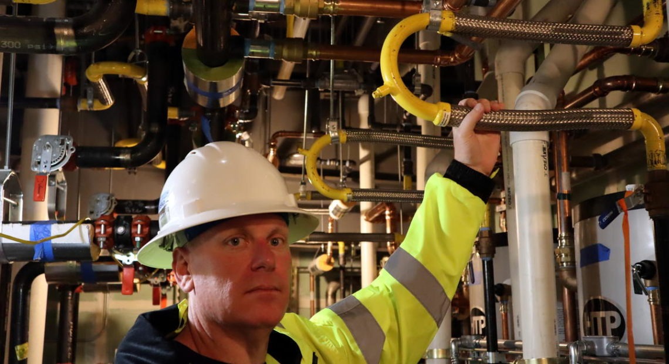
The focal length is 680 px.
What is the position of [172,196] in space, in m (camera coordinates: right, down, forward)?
(-0.28, 0.03, 1.20)

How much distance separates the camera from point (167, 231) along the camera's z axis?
3.79ft

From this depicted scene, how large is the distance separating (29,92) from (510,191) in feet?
7.90

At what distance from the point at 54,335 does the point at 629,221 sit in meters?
5.99

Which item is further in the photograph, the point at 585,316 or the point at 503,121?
the point at 585,316

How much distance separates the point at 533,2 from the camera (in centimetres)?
322

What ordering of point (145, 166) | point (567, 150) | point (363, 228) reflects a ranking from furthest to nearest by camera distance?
point (145, 166) > point (363, 228) > point (567, 150)

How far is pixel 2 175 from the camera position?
2.16 meters

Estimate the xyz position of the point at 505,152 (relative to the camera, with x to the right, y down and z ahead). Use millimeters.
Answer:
(562, -97, 2248)

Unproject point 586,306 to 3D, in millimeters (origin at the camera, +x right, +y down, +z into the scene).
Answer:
(785, 387, 2131)

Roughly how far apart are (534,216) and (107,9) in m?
1.33

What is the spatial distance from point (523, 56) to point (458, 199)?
1.19 metres

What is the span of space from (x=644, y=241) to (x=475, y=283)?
1.44m

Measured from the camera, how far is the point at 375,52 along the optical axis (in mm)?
2285

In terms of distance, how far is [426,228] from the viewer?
4.17ft

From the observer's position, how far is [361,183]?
14.9 feet

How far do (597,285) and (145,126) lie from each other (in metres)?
2.65

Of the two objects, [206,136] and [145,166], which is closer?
[206,136]

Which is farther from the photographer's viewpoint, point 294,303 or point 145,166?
point 294,303

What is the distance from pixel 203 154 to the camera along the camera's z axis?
4.01 feet

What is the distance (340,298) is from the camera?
6586 millimetres

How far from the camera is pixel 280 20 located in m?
3.64

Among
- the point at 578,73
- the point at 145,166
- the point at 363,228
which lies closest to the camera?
the point at 578,73
